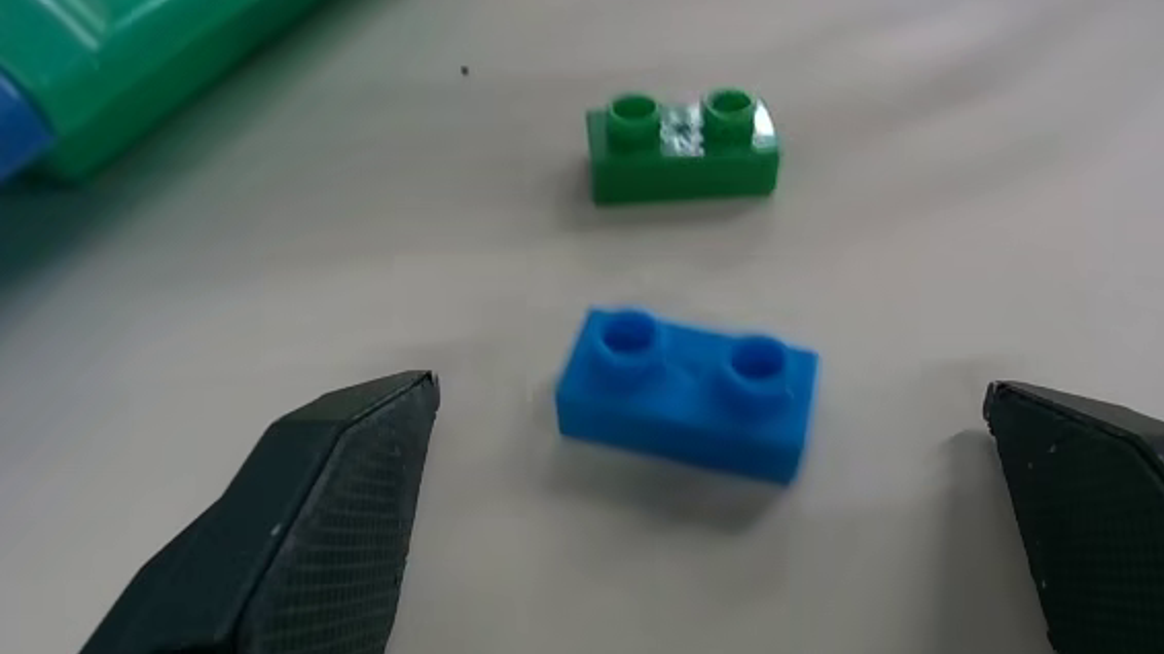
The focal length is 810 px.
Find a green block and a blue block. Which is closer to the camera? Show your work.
Green block: at (683, 147), depth ≈ 13.9 cm
Blue block: at (687, 393), depth ≈ 10.3 cm
Depths: 10.3 < 13.9
Answer: blue block
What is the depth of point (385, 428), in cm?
8.4
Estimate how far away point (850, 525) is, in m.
0.101
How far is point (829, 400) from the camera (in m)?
0.114
